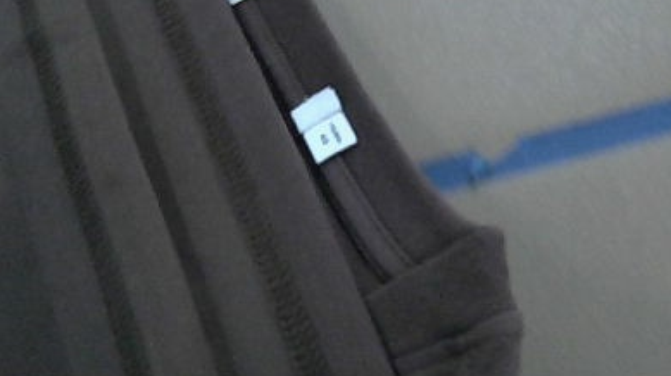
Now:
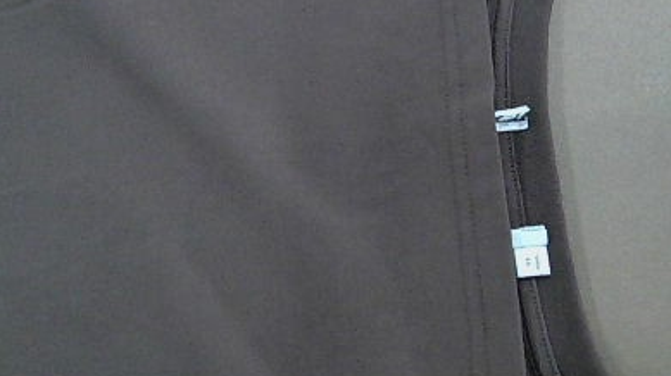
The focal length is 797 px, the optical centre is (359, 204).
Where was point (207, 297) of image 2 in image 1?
out of view
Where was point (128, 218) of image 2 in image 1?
out of view
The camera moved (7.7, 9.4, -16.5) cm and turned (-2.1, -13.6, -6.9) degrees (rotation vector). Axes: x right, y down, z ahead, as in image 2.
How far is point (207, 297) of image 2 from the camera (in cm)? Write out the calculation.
Same point in image 1: out of view, so can't triangulate
Estimated depth: about 33.8 cm
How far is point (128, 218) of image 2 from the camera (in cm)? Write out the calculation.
Same point in image 1: out of view, so can't triangulate
Estimated depth: about 36.2 cm
